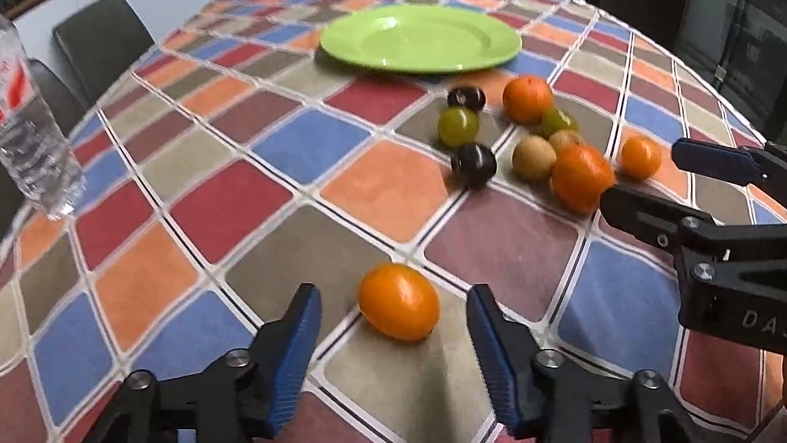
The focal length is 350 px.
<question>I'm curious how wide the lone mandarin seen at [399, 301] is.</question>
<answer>1.4 in</answer>
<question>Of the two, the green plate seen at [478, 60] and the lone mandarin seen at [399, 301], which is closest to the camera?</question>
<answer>the lone mandarin</answer>
